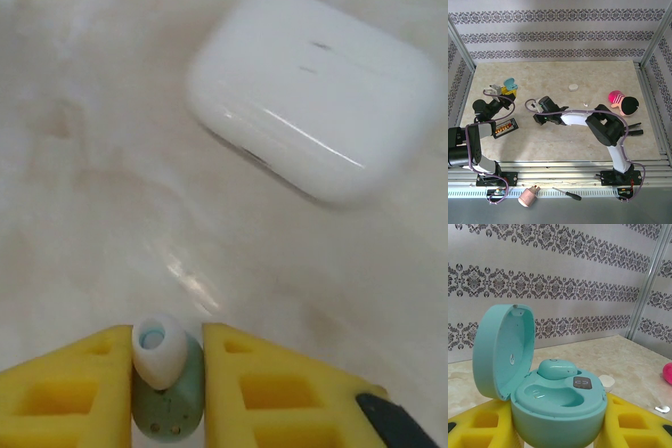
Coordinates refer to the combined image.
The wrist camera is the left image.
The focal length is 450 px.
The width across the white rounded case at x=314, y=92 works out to 6 centimeters.
